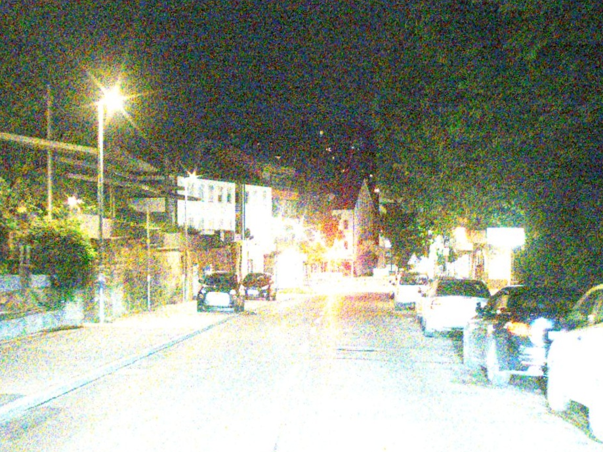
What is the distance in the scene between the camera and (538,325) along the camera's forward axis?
1419cm

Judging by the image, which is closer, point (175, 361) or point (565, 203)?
point (175, 361)

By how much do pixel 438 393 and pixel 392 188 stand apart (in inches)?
1151

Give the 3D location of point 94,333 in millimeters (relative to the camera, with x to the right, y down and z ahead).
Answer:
(-5048, 2509, 26114)

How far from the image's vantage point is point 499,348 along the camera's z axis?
49.1 ft

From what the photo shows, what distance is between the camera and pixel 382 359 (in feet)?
63.9

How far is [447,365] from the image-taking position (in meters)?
18.4

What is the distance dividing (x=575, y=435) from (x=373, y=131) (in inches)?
1342

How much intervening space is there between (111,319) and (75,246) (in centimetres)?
366

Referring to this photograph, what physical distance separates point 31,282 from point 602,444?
17073 millimetres

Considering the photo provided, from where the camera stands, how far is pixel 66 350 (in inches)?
822

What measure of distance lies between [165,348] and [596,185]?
11.1 metres

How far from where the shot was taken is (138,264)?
40.4 m

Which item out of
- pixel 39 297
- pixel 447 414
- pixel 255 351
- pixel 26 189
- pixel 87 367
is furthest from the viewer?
pixel 26 189

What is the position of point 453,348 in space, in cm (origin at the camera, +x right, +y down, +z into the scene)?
(333, 256, 2308)

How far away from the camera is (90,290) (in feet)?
94.3

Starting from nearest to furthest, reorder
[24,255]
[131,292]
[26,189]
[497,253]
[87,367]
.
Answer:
[87,367] < [24,255] < [131,292] < [497,253] < [26,189]

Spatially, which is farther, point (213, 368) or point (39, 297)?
point (39, 297)

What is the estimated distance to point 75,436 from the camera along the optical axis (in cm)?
1058

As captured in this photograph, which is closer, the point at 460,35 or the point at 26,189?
the point at 460,35

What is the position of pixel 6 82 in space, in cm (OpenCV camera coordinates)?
(-2080, -960, 7669)

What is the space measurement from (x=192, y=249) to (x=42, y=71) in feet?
80.6

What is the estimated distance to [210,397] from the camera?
44.8ft
